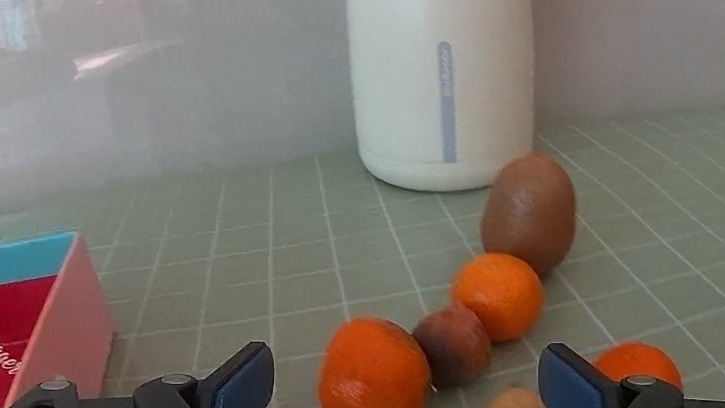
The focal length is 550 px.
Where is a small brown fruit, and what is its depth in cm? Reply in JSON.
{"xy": [453, 341], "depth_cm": 19.9}
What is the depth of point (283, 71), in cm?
43.2
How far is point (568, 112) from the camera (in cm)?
49.2
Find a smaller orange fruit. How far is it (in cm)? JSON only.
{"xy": [499, 288], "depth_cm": 22.0}
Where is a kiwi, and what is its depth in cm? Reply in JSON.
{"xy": [527, 221], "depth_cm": 24.9}
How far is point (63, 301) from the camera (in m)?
0.189
